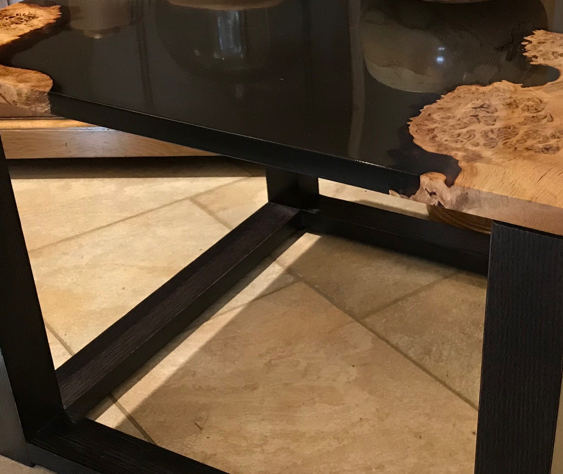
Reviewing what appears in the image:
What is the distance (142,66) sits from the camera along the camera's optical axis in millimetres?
881

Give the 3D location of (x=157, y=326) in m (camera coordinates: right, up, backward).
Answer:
(-0.19, -0.14, -1.35)

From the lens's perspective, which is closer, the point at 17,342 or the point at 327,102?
the point at 327,102

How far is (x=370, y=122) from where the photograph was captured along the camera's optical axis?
744 mm

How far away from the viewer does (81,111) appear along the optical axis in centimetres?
83

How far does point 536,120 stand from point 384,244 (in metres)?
0.87

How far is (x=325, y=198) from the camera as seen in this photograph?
1656 mm

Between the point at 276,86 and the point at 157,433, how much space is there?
60 cm

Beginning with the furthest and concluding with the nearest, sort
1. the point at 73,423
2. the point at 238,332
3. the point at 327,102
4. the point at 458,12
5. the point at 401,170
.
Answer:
the point at 238,332 → the point at 73,423 → the point at 458,12 → the point at 327,102 → the point at 401,170

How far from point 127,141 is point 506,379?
4.41ft

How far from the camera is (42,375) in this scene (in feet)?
3.76

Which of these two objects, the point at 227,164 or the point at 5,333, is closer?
the point at 5,333

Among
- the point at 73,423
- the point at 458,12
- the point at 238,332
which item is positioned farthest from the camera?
the point at 238,332

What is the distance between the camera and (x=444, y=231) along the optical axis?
154 cm

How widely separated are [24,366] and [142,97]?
46cm

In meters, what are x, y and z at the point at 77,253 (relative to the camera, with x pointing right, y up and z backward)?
(-0.39, -0.03, -1.67)

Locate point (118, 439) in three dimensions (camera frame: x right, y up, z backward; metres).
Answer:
(-0.22, -0.27, -1.14)

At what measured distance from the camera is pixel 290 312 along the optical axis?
144cm

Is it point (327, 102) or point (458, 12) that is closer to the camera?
point (327, 102)

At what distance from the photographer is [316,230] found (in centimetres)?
165

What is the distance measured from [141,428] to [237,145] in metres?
0.61

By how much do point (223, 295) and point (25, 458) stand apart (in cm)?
45

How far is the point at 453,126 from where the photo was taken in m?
0.72
